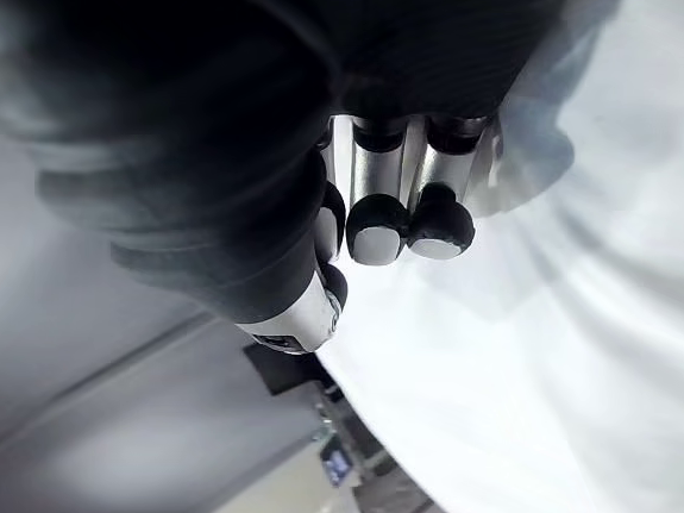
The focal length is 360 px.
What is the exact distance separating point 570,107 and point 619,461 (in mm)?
165

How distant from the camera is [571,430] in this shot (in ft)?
0.59

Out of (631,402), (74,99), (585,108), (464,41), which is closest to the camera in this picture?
(74,99)

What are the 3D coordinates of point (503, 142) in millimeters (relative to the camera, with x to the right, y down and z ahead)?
(59, -41, 136)

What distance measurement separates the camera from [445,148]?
0.369 ft

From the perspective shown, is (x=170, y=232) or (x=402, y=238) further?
(x=402, y=238)

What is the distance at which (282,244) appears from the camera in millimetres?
71

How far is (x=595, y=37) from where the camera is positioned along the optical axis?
0.325 ft

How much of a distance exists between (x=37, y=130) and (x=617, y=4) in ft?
0.41

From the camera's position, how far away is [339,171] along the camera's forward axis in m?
0.13

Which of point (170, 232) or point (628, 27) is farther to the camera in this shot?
point (628, 27)

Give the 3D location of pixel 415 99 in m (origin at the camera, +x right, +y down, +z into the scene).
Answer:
(0.018, -0.038, 0.091)

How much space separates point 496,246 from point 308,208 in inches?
4.35

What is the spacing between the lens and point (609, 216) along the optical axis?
0.12m

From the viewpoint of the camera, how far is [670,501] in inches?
6.12

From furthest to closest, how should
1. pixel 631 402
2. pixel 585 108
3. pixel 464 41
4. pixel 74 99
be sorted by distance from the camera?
pixel 631 402 > pixel 585 108 > pixel 464 41 > pixel 74 99

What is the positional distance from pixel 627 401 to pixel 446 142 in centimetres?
13.8

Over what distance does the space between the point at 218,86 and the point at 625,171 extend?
0.401ft

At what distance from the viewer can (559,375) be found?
169mm

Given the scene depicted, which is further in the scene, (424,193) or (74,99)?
(424,193)

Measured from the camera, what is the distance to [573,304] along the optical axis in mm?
148

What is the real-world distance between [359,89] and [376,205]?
4.5 centimetres

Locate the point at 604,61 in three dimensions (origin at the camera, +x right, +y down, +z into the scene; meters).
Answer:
(0.070, -0.052, 0.101)
